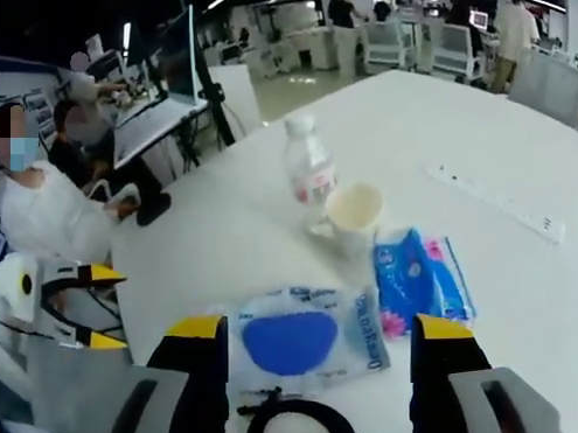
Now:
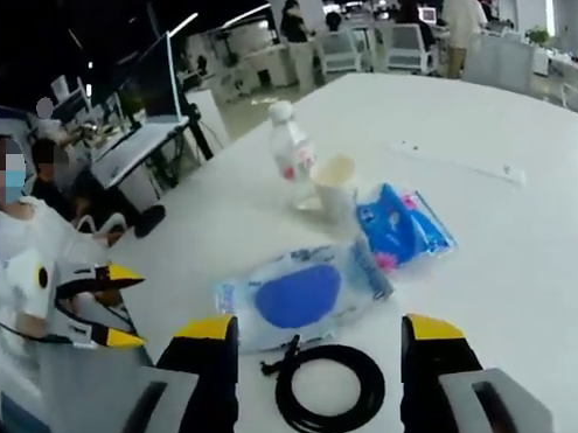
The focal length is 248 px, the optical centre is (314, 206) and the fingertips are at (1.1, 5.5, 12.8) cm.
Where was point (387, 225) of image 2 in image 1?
[404, 278]
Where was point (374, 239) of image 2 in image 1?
[385, 293]
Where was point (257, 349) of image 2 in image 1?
[237, 389]
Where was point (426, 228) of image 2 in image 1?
[447, 290]
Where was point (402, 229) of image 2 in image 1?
[419, 287]
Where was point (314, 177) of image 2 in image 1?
[330, 210]
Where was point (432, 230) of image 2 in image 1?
[453, 293]
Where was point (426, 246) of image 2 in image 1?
[442, 313]
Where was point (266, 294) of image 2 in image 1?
[256, 331]
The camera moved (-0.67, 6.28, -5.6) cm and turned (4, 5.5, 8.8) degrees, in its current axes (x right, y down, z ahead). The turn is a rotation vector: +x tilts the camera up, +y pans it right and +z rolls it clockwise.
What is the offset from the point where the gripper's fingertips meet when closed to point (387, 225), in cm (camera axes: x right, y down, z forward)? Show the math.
Same point in image 1: (404, 278)
Lens distortion: small
With the camera's turn undone = (404, 278) rotated by (-4, -5.5, -8.8) degrees = (391, 282)
Parallax in y = 282 - 225 = 57 px
Pixels from centre = 282 - 206 = 76 px
Depth = (focal length * move down - pixels from centre * move ahead) / parallax = (248 * 6.28 - 76 * (-5.6)) / 57 = (1557.44 - (-425.6)) / 57 = 1983.04 / 57 = 34.8 cm
Right of the camera ~ 10.6 cm
Down from the camera ~ 2.8 cm
Offset = (right, down, depth) - fingertips = (10.6, 2.8, 34.8) - (1.1, 5.5, 12.8) = (9.5, -2.7, 22.0) cm
Would closing now pinch that exact spot? no
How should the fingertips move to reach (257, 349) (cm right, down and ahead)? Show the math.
Same point in image 1: (237, 389)
Lens distortion: too large to triangulate
Estimated depth ~ 24.3 cm
Right of the camera ~ -6.5 cm
Down from the camera ~ 16.4 cm
Offset = (right, down, depth) - fingertips = (-6.5, 16.4, 24.3) - (1.1, 5.5, 12.8) = (-7.6, 10.9, 11.5) cm
Would closing now pinch that exact spot? no
